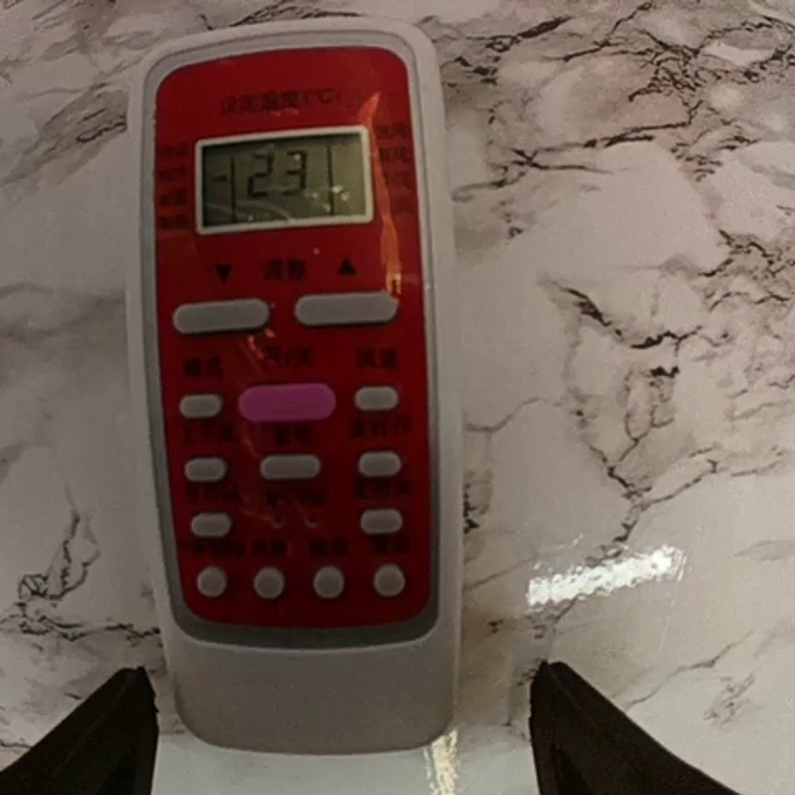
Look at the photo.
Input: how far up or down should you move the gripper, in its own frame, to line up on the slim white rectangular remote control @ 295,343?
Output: It's 6.2 cm up in the gripper's frame.
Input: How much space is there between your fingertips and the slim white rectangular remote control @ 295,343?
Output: It measures 6.4 cm.
